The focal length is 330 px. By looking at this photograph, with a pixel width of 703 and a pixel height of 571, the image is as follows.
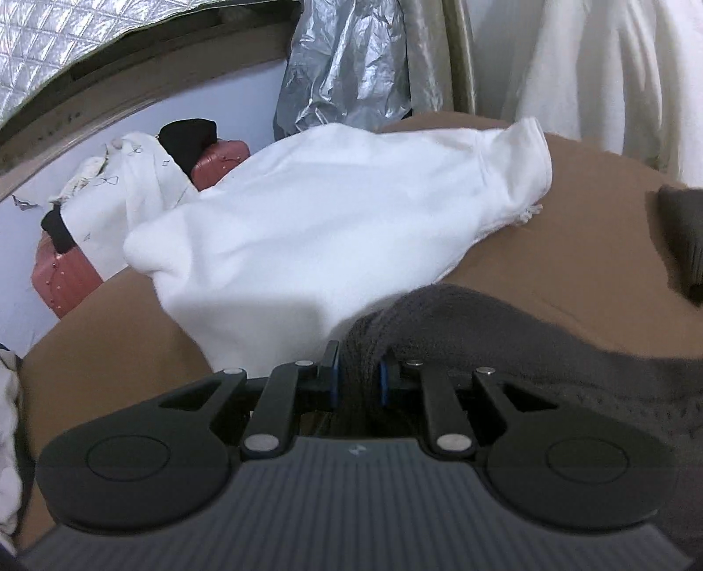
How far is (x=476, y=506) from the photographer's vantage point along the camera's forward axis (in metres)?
0.04

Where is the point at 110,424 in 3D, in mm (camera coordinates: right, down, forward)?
(-60, 32, 58)

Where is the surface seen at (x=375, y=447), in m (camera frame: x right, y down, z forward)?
(0.004, 0.032, 0.063)

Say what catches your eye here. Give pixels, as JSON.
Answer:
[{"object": "pink hard-shell suitcase", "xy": [66, 281]}, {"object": "dark grey knitted sweater", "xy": [549, 365]}, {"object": "white fabric garment", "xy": [334, 211]}, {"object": "brown tabletop", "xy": [593, 211]}]

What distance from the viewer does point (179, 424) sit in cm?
6.2

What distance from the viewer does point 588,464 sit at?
48 millimetres

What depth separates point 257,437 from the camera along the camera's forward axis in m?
0.06

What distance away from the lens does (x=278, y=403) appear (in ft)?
0.25

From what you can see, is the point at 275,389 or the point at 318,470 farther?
the point at 275,389

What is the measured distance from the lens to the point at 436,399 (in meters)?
0.08

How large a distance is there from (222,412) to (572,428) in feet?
0.27

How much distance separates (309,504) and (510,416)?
4.8 centimetres

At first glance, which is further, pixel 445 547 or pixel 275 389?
pixel 275 389

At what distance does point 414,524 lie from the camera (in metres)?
0.04

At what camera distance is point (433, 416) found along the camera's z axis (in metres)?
0.07

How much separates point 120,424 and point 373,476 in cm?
6.0
